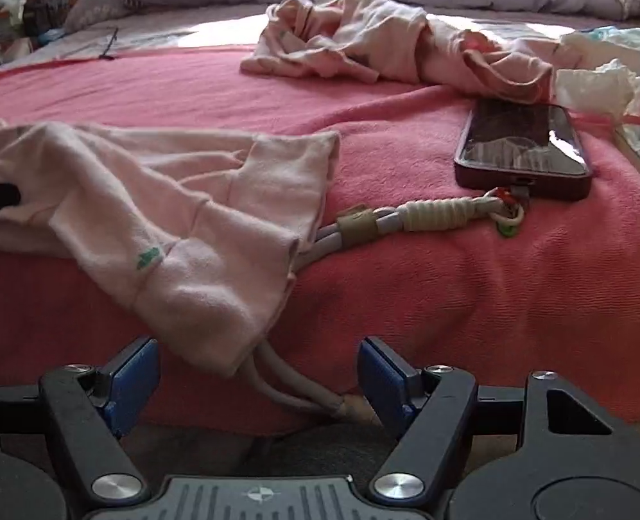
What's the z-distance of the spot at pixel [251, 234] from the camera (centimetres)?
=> Approximately 21.0 centimetres.
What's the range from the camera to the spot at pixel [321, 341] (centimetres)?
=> Estimated at 21.8 centimetres.
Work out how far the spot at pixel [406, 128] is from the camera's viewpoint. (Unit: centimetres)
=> Estimated at 31.6 centimetres.
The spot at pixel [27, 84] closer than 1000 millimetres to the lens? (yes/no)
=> yes
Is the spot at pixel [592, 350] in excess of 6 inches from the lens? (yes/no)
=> yes
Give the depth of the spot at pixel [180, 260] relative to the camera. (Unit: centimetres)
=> That's 20.4 centimetres.
